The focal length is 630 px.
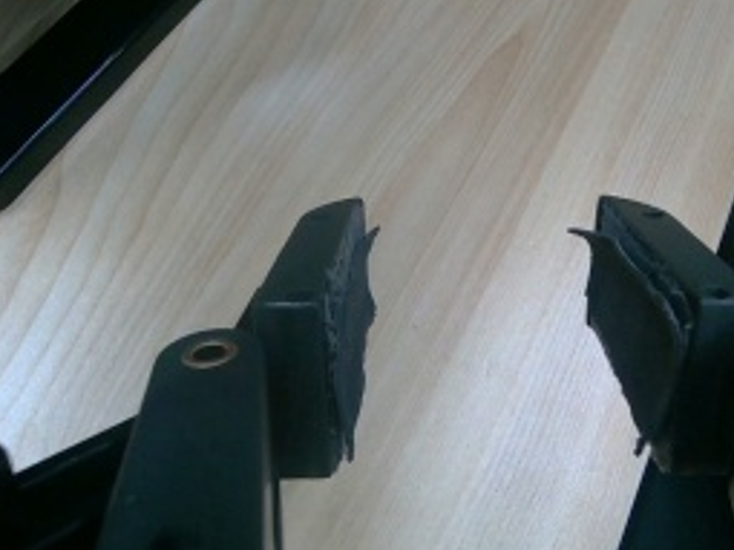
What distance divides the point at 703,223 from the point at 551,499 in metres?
0.137

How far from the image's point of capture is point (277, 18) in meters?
0.275

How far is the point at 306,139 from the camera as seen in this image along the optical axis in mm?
257

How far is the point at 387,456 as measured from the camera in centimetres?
22.0

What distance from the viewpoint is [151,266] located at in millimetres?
235

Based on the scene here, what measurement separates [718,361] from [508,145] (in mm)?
202

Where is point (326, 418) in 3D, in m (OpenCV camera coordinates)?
(-0.005, 0.019, 0.085)

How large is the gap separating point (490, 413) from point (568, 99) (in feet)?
0.479

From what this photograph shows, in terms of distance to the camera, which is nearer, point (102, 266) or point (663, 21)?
point (102, 266)

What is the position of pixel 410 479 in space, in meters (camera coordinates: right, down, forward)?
(0.015, 0.071, 0.218)

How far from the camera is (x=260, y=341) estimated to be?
3.15 inches

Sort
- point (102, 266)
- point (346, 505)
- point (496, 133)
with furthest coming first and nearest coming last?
1. point (496, 133)
2. point (102, 266)
3. point (346, 505)

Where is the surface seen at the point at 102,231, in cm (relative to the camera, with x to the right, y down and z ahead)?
(-9.5, -1.6, 23.8)

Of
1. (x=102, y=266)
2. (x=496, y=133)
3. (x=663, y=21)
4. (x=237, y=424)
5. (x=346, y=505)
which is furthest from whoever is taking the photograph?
(x=663, y=21)

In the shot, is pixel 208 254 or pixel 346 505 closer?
pixel 346 505

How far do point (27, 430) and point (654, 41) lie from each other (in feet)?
1.010

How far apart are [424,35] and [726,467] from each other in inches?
9.48

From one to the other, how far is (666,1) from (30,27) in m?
0.291

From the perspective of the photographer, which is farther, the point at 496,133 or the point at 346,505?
the point at 496,133

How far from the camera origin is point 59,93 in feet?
0.798

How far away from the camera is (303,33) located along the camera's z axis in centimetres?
27.4

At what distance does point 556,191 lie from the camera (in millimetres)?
258

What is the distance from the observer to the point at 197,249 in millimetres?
239
